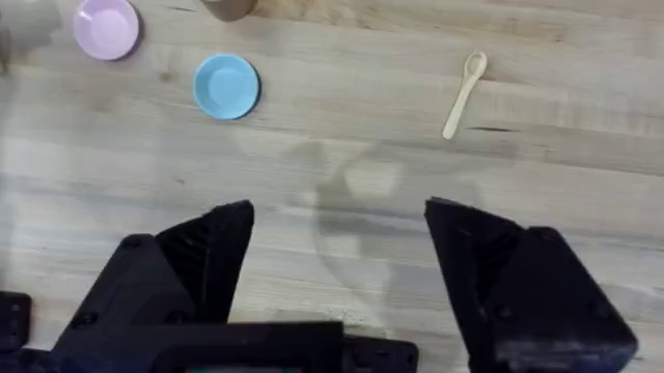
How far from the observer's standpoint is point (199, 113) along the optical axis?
0.469m

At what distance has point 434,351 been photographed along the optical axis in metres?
0.479

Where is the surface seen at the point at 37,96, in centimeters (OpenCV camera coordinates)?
(-37.2, -10.5, 47.2)

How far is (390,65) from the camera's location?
462 millimetres

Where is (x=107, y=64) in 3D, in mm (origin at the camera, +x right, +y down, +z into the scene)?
(-283, -144, 468)

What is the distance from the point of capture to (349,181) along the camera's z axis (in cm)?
47.0

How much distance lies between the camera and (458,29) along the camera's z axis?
459 millimetres

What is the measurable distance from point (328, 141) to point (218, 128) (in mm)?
137

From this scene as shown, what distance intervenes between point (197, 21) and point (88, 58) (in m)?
0.144

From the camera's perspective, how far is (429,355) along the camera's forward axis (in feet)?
1.573

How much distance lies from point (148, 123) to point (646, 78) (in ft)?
2.001

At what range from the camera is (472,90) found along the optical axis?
462mm

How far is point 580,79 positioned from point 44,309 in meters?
0.730

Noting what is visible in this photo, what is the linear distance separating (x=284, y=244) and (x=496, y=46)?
1.164 ft

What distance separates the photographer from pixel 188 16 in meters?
0.463

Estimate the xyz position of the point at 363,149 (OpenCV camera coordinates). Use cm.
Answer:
(3.3, -3.9, 46.8)

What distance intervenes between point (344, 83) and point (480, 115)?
17.0 cm

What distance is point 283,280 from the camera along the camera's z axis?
478 mm
